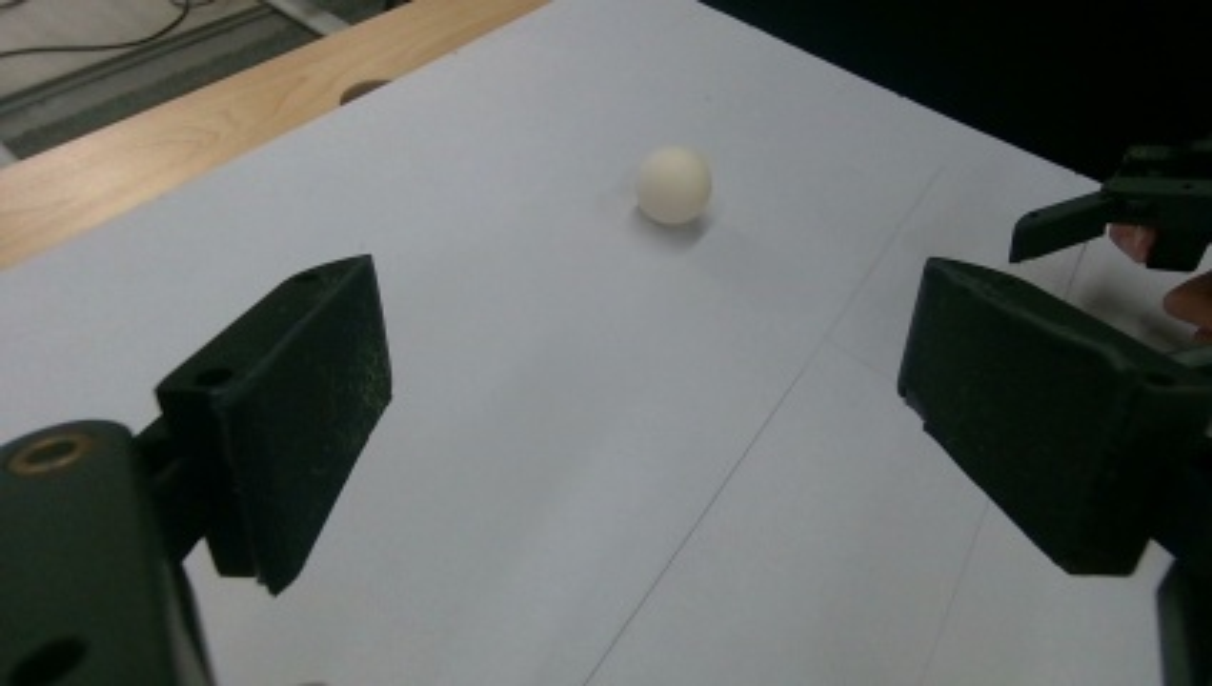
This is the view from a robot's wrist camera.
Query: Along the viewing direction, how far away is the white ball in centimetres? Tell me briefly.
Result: Approximately 30.7 cm.
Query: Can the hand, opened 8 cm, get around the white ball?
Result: yes
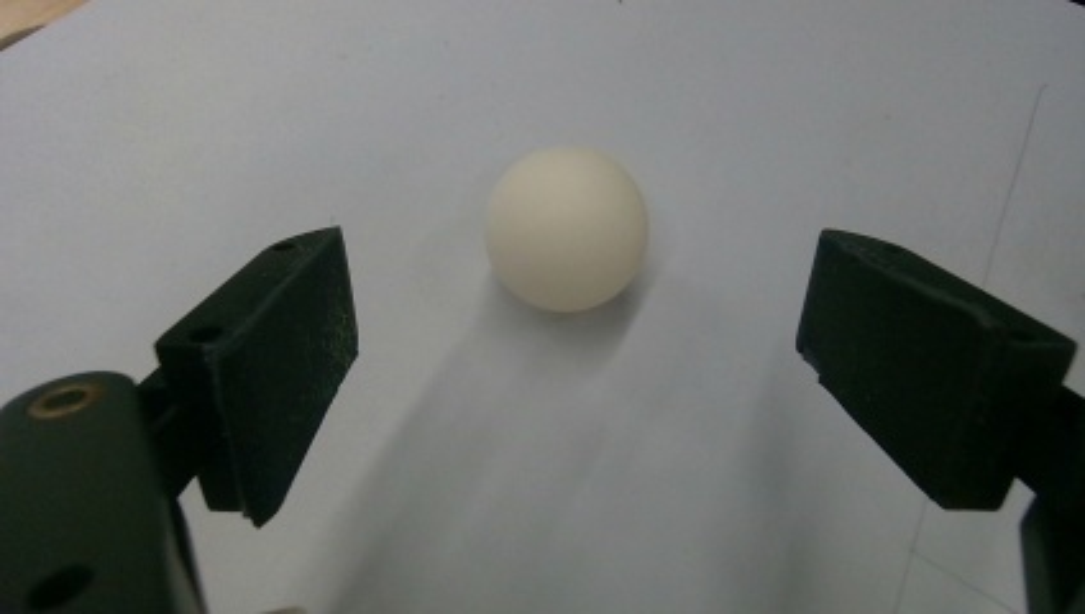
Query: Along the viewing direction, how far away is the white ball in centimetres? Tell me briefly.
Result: Approximately 11.8 cm.
